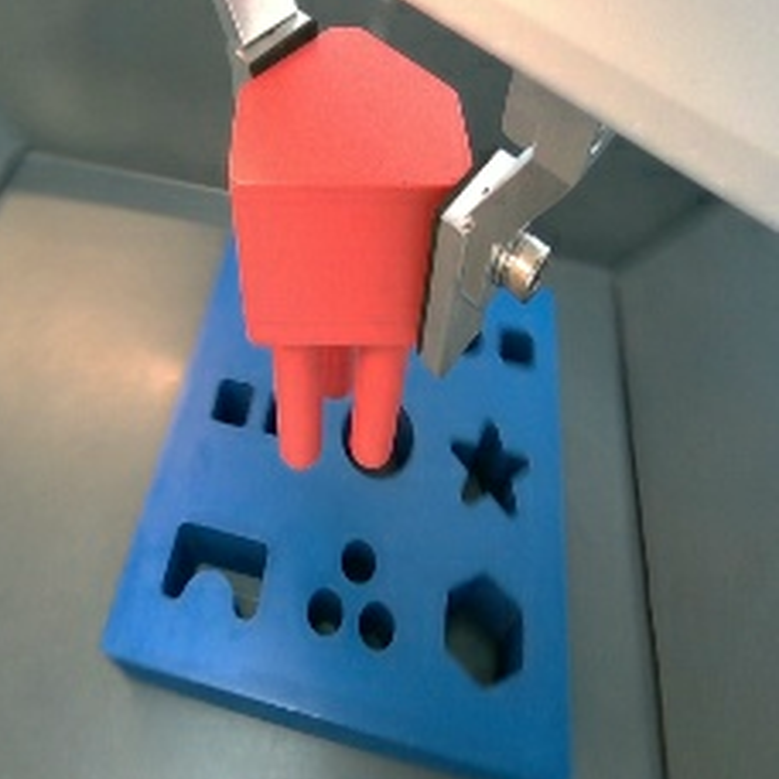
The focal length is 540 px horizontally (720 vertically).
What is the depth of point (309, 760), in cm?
28.4
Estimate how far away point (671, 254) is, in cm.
38.9
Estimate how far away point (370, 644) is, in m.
0.295
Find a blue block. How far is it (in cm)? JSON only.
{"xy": [418, 609], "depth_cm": 27.1}
